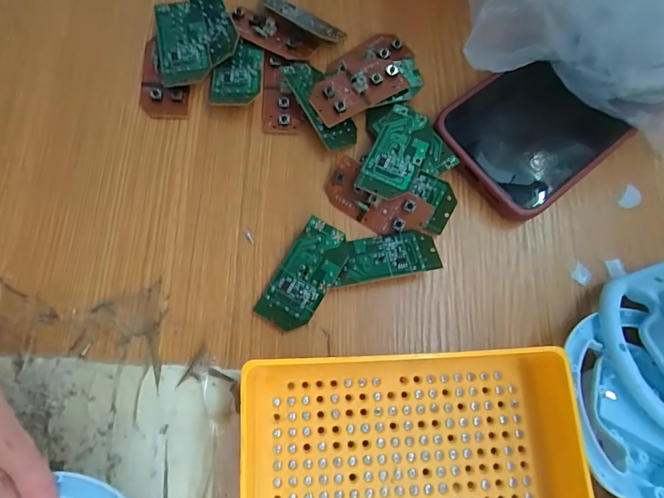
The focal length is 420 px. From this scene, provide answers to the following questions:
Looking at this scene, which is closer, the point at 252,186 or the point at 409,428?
the point at 409,428

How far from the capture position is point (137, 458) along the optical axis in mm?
202

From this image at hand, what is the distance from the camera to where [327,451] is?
19.7 cm

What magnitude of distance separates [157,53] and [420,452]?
26.9 centimetres

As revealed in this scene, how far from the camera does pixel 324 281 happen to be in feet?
0.723

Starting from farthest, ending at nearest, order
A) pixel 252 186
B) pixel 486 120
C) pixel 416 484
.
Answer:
pixel 486 120, pixel 252 186, pixel 416 484

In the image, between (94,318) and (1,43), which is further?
(1,43)

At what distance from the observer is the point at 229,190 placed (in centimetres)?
24.2

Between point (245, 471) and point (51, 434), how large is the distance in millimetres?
96

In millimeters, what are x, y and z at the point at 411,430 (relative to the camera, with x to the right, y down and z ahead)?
(39, 88, 203)

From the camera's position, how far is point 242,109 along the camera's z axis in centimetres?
24.6

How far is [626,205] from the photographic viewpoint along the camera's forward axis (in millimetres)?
260

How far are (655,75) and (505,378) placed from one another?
0.609 ft

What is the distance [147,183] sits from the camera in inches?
9.39

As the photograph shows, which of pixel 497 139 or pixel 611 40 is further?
pixel 497 139

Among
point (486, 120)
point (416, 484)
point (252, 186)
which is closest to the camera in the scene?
point (416, 484)

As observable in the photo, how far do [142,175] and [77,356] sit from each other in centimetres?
10.3

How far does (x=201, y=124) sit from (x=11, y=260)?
12.6cm

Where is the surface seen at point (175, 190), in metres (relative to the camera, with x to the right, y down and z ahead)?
(-0.089, -0.033, 0.237)

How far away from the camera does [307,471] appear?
19.4 cm

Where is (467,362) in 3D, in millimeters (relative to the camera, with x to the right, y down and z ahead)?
(69, 58, 213)

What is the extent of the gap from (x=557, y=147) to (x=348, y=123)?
161 mm

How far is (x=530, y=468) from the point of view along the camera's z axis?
204mm
